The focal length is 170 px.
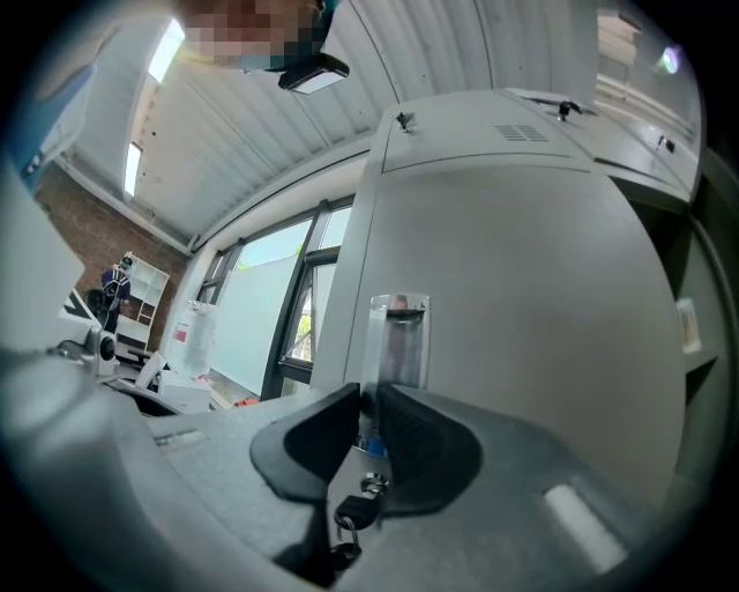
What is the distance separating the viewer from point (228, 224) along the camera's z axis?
6.960 feet

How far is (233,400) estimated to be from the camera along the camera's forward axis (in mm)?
1229

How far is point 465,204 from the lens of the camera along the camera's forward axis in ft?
0.435

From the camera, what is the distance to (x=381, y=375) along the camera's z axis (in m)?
0.108

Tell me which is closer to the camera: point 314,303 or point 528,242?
point 528,242

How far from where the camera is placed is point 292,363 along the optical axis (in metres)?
1.041

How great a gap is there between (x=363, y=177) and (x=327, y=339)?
0.715 ft

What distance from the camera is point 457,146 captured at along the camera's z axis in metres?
0.173

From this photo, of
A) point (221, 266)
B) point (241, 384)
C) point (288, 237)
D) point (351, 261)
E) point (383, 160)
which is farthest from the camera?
point (221, 266)

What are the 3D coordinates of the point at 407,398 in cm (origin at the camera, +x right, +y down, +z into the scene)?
(2.0, 5.6, 8.7)

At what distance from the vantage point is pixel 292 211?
1787 millimetres

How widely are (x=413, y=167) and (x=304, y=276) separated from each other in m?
1.272

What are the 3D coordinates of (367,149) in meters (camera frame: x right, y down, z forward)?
(-0.027, -1.221, 1.200)

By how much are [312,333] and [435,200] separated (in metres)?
1.296

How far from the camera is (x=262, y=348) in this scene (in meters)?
1.286

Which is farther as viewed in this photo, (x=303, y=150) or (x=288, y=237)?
(x=288, y=237)

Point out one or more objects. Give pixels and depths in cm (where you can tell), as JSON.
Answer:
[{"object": "locker door", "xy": [520, 300], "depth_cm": 8.9}, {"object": "window", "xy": [260, 311]}]

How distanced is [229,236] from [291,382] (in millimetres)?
2631
